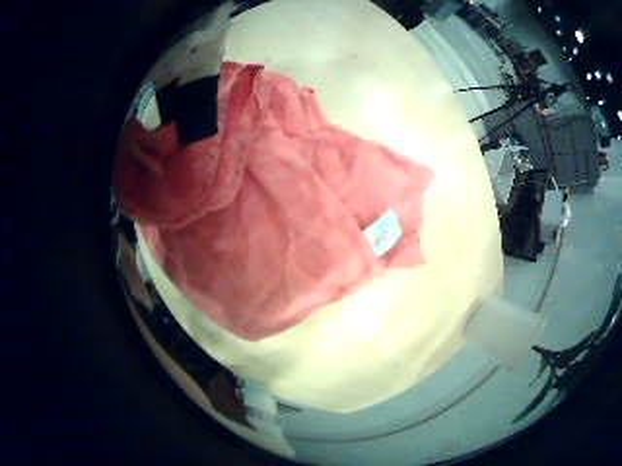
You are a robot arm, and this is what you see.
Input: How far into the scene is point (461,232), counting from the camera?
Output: 24.6cm.
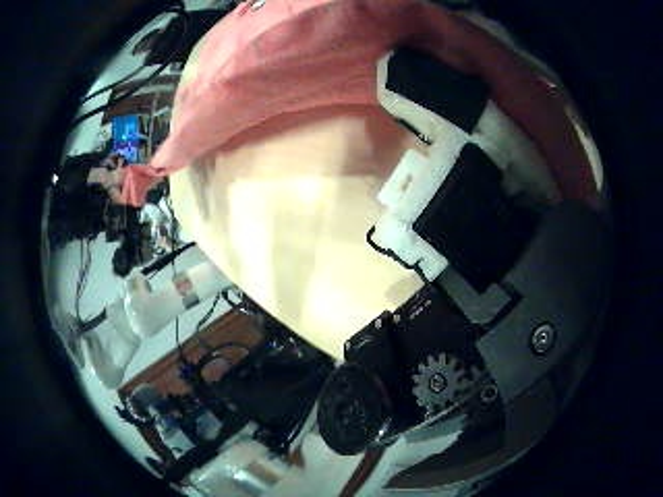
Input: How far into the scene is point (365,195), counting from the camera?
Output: 11.5cm.
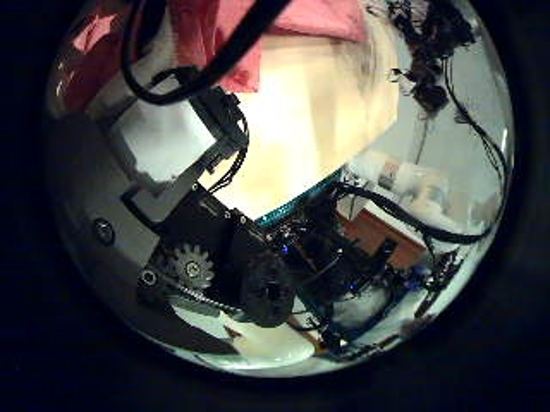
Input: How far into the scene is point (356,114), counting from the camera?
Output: 27.8cm.
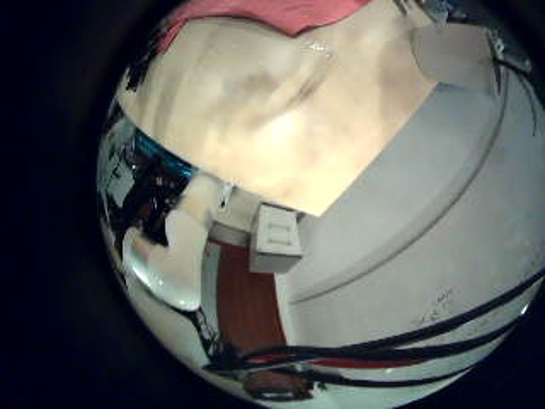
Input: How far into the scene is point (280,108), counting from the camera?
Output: 21.5cm.
